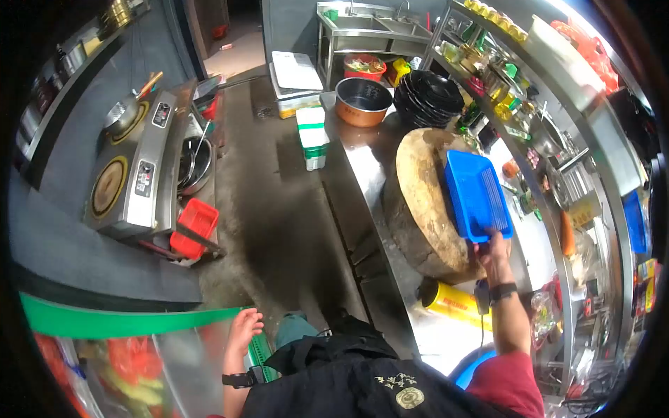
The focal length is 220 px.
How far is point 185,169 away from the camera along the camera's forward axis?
1.243 metres

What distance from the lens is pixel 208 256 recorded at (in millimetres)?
1367

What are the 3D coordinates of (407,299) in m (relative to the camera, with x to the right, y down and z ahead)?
(0.225, 0.281, 0.604)

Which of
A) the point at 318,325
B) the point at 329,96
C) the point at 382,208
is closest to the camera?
the point at 382,208

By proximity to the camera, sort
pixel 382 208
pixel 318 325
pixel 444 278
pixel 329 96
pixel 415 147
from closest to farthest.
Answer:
pixel 444 278 → pixel 415 147 → pixel 382 208 → pixel 329 96 → pixel 318 325

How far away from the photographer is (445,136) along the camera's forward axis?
2.173 ft

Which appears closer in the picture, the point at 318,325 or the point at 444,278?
the point at 444,278

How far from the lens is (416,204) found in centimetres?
53.4

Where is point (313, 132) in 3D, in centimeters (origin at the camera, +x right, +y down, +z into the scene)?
(-15.2, -55.3, 148.3)

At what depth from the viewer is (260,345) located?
0.970 meters

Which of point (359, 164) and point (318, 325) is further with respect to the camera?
point (318, 325)

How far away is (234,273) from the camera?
1385 mm

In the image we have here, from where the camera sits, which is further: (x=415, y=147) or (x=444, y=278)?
(x=415, y=147)

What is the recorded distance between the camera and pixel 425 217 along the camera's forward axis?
52.1 cm

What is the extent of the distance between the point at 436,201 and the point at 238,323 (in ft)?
1.968

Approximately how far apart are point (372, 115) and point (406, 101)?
151 millimetres

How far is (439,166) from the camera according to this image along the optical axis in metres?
0.604

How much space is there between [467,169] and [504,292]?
16.15 inches

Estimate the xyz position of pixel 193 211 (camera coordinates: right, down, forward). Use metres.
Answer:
(-0.939, 0.016, 1.219)

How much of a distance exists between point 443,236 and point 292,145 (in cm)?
152.6

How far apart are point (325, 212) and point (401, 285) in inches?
39.51

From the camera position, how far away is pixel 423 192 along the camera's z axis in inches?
21.81

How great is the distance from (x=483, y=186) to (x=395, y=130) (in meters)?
0.462
